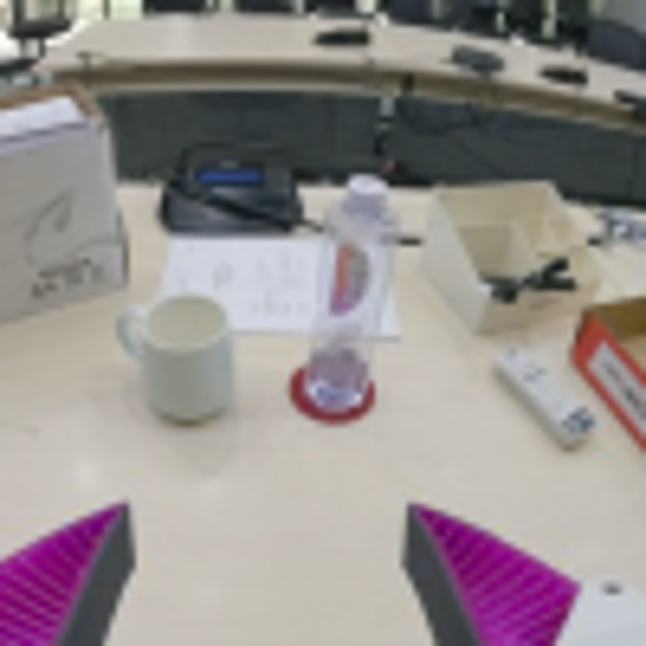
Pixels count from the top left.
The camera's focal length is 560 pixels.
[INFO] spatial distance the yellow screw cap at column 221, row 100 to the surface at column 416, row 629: not in frame
[INFO] camera range to the small red coaster: 0.568 meters
